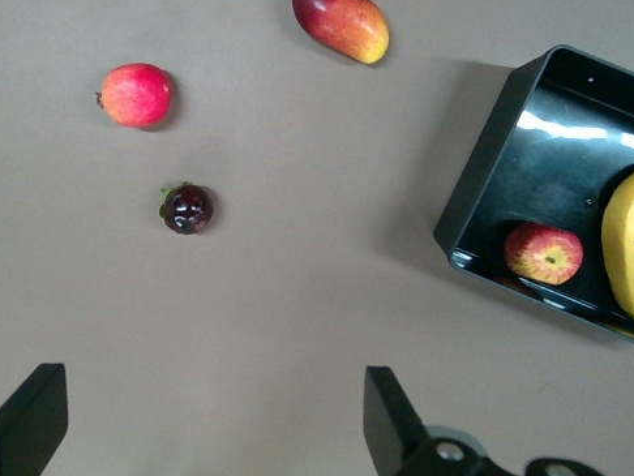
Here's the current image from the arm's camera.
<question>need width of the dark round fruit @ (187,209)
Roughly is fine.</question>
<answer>That'd be about 6cm.</answer>
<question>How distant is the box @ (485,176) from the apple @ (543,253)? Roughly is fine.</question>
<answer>Best guess: 11cm.</answer>
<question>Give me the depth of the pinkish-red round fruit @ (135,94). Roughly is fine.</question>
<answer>Around 56cm.</answer>
